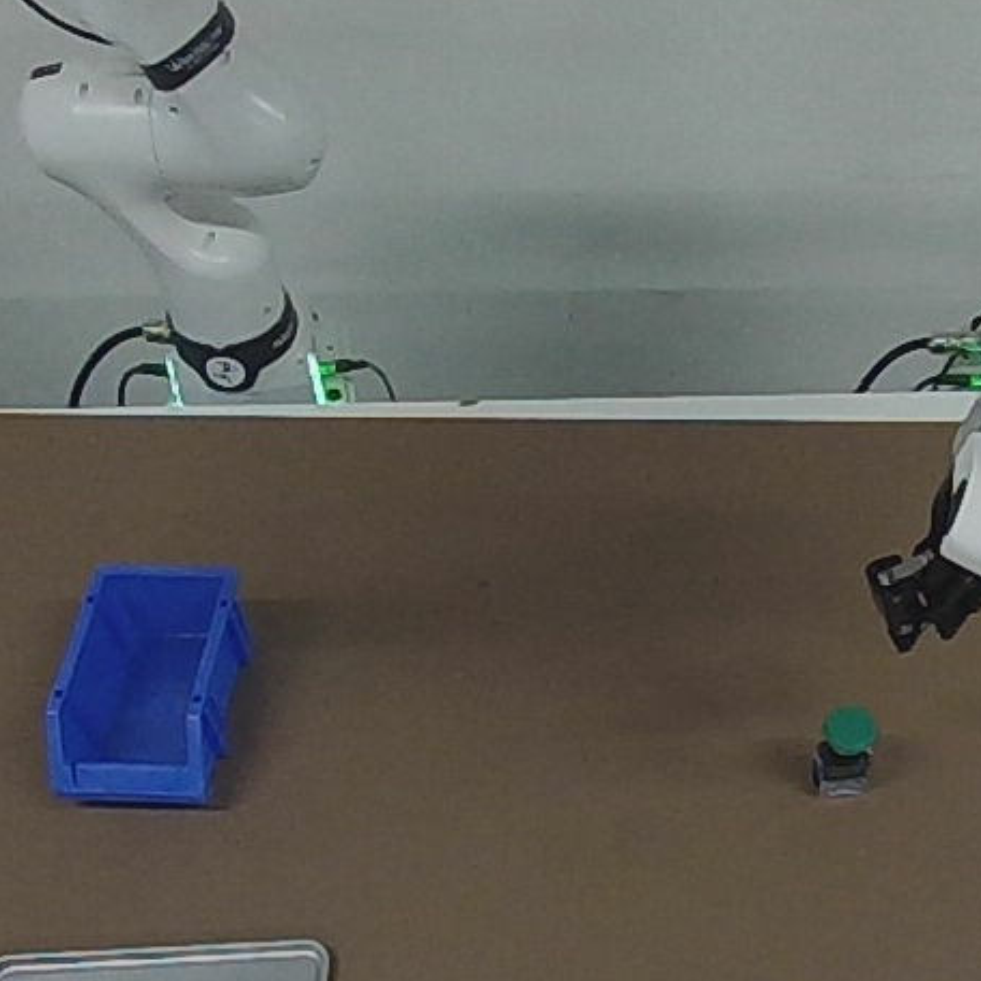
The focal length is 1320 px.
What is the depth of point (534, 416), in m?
1.242
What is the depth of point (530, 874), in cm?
96.5
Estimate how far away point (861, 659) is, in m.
1.083
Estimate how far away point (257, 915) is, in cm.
94.2
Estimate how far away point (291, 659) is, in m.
1.073
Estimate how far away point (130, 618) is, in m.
1.063
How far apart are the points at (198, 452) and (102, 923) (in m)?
0.466
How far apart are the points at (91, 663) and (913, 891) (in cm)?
63.9
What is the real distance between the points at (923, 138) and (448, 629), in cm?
104.7
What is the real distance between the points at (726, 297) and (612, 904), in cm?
121.3
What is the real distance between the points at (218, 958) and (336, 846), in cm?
11.4
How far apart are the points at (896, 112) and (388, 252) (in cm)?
70.4
